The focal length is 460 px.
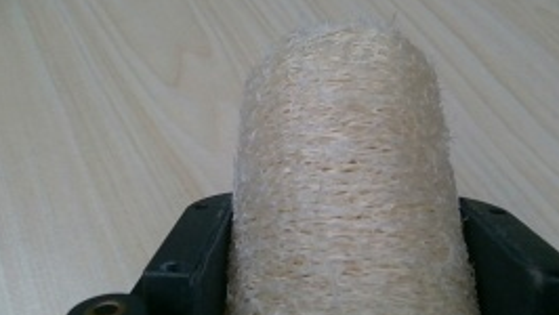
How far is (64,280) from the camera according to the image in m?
0.164

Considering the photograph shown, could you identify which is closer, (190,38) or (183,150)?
(183,150)

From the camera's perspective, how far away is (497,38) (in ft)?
0.735

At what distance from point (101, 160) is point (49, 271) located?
0.049 metres

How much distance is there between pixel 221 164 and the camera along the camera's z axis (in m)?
0.189

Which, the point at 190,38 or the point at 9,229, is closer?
the point at 9,229

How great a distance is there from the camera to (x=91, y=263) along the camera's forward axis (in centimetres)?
16.7

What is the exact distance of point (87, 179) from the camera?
188 mm

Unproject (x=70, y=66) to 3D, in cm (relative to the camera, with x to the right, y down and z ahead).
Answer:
(-9.9, -4.3, 22.4)

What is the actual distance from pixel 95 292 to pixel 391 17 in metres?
0.185

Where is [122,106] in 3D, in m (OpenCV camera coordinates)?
(-0.069, -0.022, 0.208)

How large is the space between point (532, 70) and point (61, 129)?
214 mm

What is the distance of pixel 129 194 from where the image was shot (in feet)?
0.601

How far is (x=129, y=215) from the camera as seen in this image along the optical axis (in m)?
0.178

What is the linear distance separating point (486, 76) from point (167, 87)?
147 mm

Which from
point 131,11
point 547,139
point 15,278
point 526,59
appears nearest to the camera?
point 15,278

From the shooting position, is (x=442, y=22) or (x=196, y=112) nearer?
(x=196, y=112)

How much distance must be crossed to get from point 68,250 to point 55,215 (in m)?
0.017

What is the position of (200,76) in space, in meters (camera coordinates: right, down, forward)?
(-0.036, -0.037, 0.217)

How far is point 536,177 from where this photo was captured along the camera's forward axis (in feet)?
0.588

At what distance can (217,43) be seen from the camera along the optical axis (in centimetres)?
22.8

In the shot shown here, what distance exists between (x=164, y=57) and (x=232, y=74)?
0.114 ft

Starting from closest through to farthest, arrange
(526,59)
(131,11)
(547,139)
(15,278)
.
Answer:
1. (15,278)
2. (547,139)
3. (526,59)
4. (131,11)
